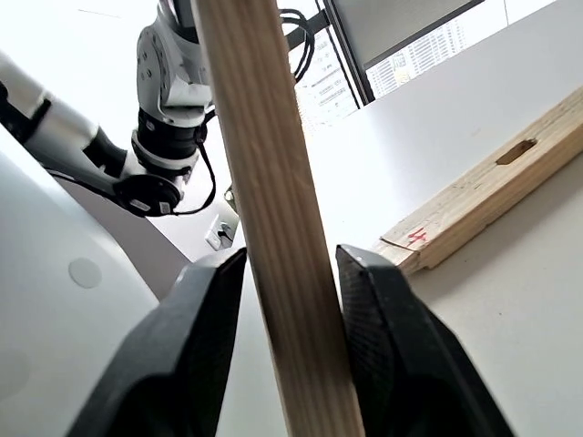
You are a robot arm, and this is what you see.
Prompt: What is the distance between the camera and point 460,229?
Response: 16.5 centimetres.

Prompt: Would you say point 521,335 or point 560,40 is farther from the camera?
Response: Point 560,40.

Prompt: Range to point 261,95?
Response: 8.5 centimetres.

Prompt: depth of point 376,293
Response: 6.7 centimetres.

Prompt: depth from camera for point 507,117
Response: 25.8 centimetres.

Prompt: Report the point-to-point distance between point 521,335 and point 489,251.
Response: 5.3 centimetres.

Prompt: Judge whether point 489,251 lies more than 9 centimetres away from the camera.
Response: Yes.

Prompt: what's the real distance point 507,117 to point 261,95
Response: 28.1 centimetres.

